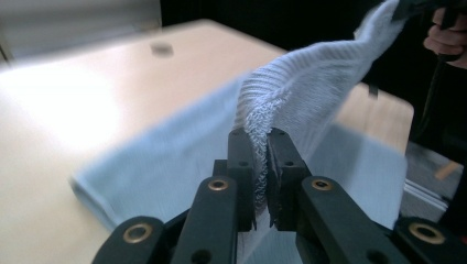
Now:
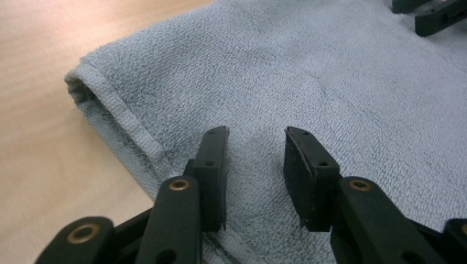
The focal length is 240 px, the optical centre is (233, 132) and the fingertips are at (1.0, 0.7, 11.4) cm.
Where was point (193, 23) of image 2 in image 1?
[129, 145]
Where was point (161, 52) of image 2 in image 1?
[113, 165]
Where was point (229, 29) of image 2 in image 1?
[149, 144]
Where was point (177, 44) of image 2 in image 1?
[121, 159]
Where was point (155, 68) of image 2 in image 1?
[110, 174]
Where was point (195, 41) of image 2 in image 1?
[130, 155]
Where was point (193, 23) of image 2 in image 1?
[129, 145]
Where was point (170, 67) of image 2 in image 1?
[118, 172]
